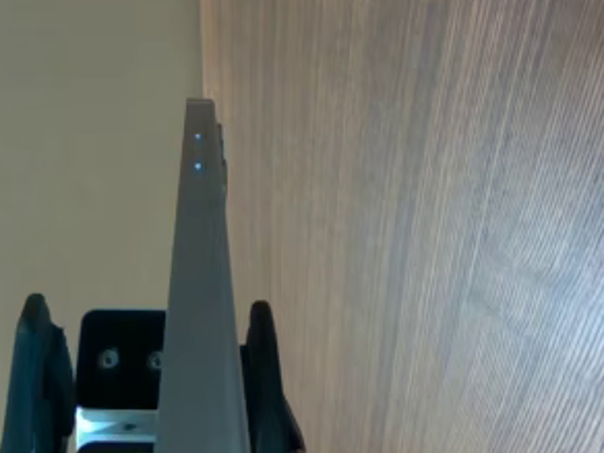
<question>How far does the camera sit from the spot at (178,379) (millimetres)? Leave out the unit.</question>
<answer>83</answer>
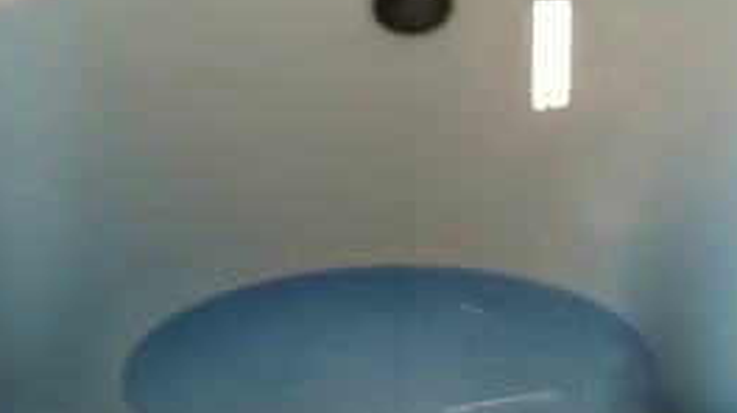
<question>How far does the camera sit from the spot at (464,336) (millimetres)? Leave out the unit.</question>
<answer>67</answer>
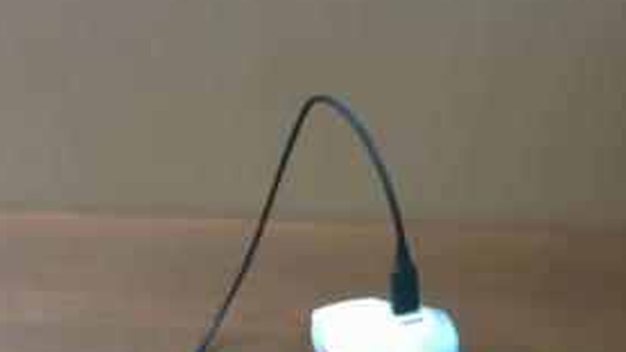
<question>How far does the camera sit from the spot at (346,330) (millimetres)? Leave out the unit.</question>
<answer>376</answer>
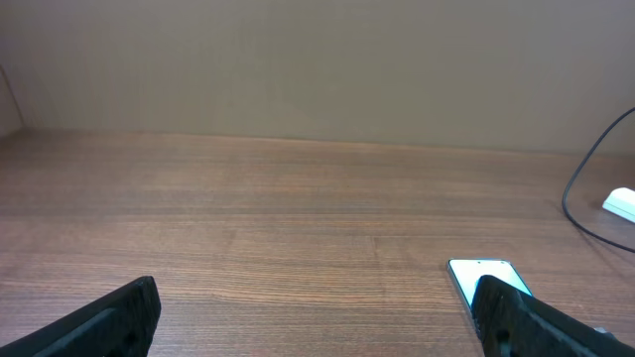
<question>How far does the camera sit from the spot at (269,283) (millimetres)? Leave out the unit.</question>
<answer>322</answer>
